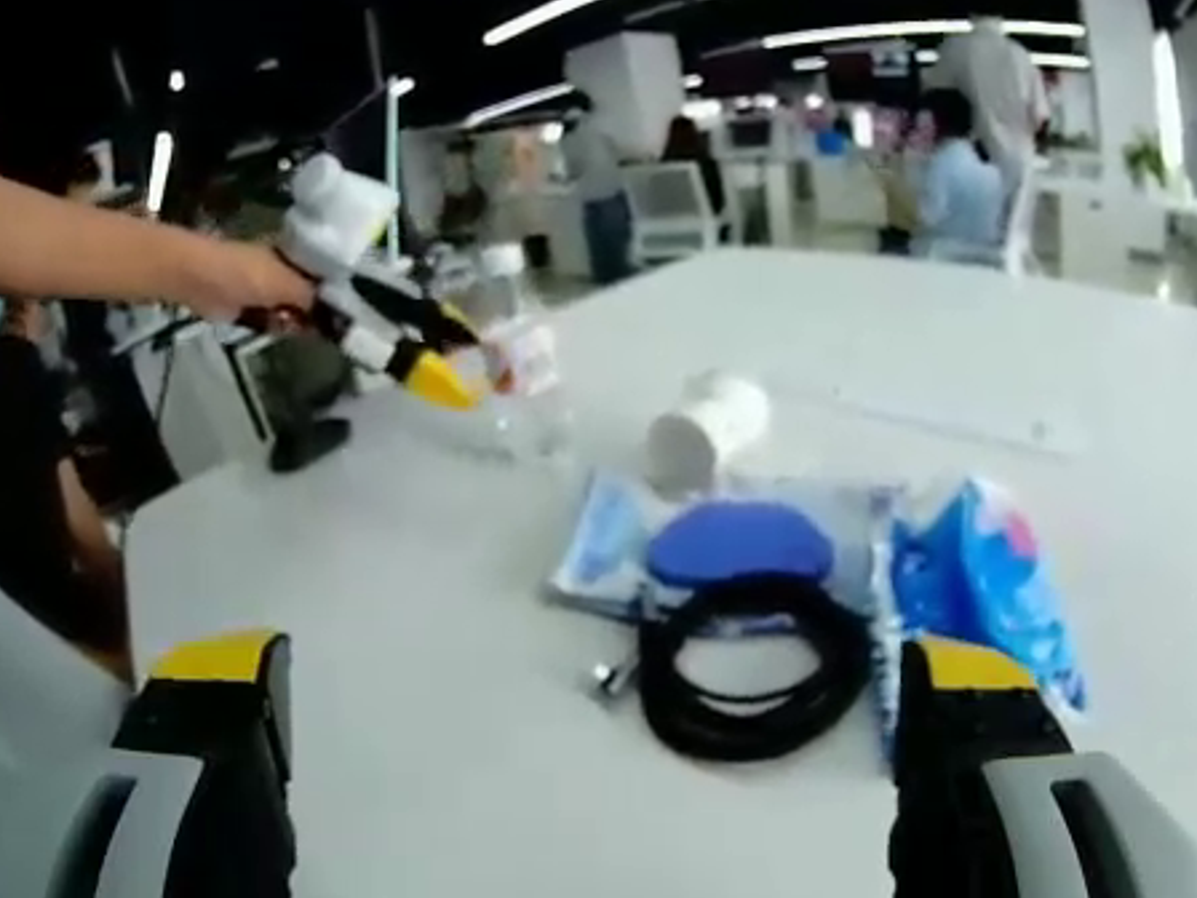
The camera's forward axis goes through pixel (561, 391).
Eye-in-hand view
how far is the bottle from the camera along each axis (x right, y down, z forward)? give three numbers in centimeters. (-4.9, -3.2, 42.5)
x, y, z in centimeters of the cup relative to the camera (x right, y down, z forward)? (8.9, 1.6, 35.8)
